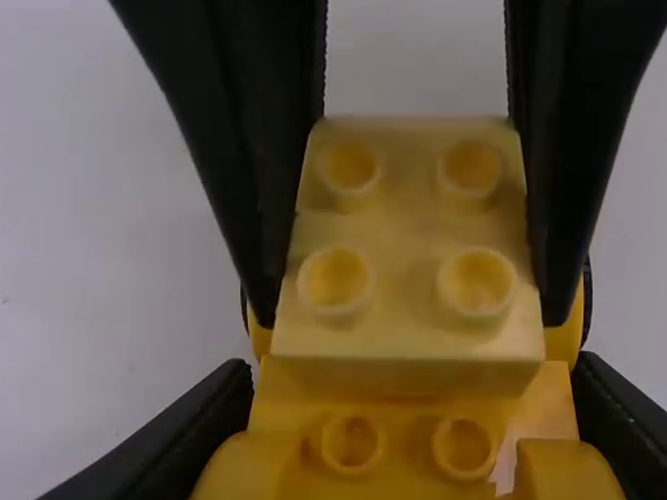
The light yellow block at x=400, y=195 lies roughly 4.1cm from the fingertips.
